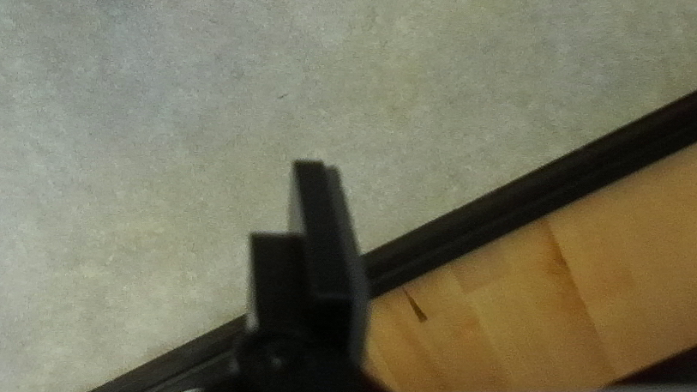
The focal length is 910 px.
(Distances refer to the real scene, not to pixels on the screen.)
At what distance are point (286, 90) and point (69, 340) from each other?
6.98 inches

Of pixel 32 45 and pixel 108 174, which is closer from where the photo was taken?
pixel 32 45

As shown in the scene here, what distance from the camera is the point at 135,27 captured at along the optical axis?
40.2 centimetres

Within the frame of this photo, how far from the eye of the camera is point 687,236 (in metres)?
0.52

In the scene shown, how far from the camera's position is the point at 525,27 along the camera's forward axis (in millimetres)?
443

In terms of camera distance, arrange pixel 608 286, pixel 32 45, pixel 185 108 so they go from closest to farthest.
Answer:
pixel 32 45 < pixel 185 108 < pixel 608 286

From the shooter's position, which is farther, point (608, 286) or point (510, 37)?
point (608, 286)

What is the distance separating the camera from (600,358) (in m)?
0.55

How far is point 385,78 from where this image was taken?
0.44 metres

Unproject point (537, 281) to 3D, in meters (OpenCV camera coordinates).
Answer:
(0.098, 0.045, 0.517)

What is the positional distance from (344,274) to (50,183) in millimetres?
343

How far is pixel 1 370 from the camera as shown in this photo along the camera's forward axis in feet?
1.54

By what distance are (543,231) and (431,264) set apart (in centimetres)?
6.6

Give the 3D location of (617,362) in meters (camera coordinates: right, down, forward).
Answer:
(0.146, 0.092, 0.551)

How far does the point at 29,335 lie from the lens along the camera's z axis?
463mm

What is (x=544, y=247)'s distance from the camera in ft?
1.67

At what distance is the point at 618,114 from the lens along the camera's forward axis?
47.4 cm

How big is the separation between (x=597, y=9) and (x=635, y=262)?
148 millimetres

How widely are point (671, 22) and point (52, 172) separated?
303mm

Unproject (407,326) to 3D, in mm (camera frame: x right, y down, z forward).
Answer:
(30, 71, 516)

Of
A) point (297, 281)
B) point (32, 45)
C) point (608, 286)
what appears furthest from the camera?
point (608, 286)

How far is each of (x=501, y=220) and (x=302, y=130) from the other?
11.1cm

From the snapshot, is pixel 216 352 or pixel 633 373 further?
pixel 633 373
